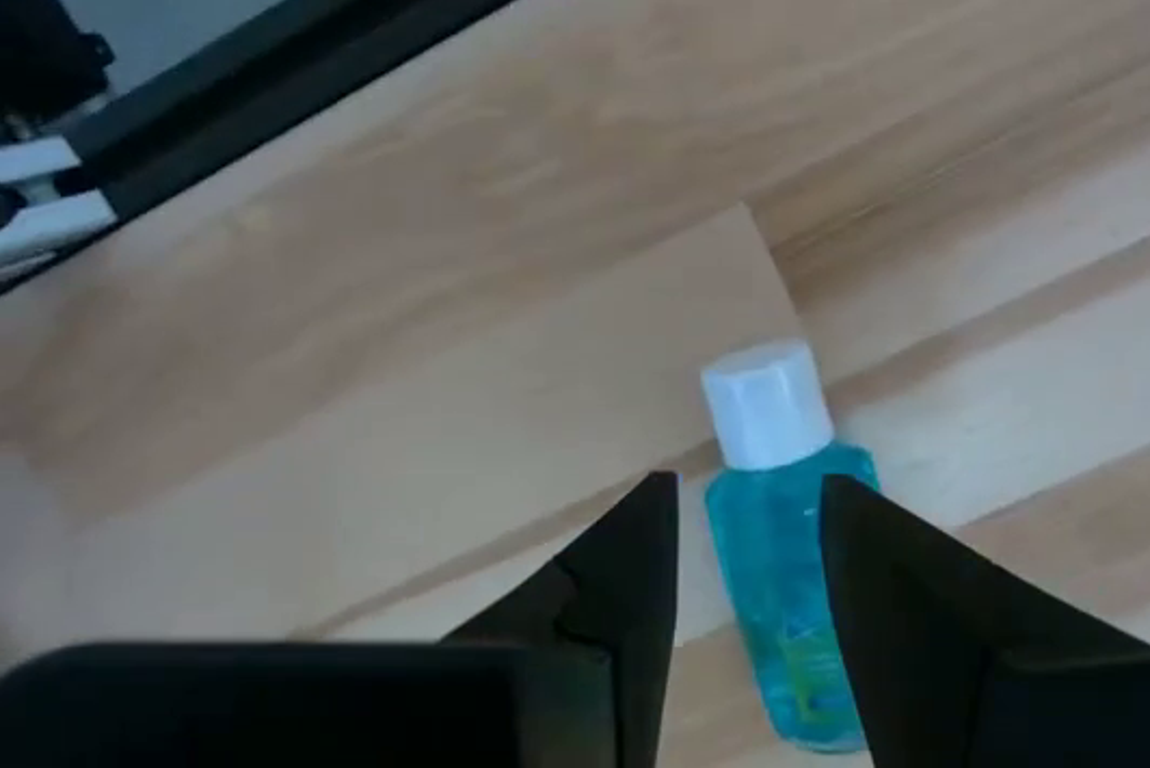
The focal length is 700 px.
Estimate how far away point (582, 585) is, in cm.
6.9
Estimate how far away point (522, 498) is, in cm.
15.5
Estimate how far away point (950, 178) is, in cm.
13.7
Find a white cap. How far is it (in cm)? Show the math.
Position in the image: (761, 386)
Edge pixels: (714, 420), (821, 391)
Apparent span = sqrt((821 - 714)^2 + (420 - 391)^2) = 111 px
Real span ≈ 2.1 cm
Distance from the camera = focal length * real span / apparent span = 700 * 2.1 / 111 = 13.2 cm
